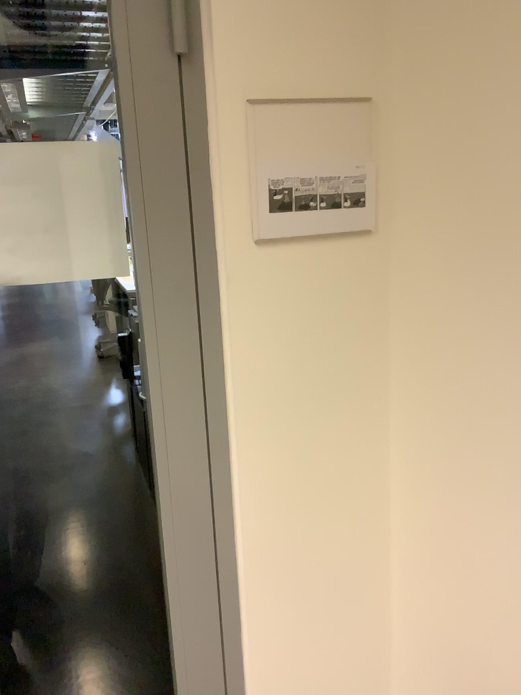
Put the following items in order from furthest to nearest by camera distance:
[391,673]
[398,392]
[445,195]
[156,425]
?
1. [391,673]
2. [398,392]
3. [156,425]
4. [445,195]

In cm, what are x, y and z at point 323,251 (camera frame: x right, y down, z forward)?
(11, -16, 107)

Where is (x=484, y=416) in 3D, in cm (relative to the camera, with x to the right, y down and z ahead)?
(32, 10, 92)

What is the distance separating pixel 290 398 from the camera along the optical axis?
111cm

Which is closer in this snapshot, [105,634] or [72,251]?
[72,251]

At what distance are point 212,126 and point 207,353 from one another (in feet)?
1.19

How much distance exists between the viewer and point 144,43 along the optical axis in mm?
928

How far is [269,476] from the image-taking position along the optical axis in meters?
1.13

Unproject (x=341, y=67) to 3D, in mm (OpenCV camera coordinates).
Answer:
(128, -446, 1011)

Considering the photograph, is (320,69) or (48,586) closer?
(320,69)

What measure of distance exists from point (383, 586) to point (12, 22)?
2.10 metres

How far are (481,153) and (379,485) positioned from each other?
0.64 m

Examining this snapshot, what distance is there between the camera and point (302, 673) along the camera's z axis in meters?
1.26

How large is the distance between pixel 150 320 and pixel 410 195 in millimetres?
467

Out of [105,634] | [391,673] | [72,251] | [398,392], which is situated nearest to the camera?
[72,251]

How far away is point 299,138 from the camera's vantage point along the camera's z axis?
3.32 feet

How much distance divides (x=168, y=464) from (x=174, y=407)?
10 centimetres

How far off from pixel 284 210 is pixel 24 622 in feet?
6.95

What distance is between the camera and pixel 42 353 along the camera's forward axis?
230 cm

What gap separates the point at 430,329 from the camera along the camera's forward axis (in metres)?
1.03

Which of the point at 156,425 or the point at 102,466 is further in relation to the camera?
the point at 102,466

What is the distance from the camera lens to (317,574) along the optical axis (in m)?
1.21

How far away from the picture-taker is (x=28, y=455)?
7.54ft
